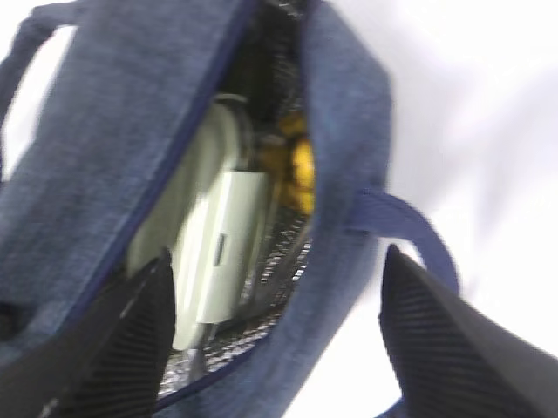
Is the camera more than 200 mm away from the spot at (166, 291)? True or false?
False
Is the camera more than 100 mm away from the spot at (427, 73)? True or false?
True
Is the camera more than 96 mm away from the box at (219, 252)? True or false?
True
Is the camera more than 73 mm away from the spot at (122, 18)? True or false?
True
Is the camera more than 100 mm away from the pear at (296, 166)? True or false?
True
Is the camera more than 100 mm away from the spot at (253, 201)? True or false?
True
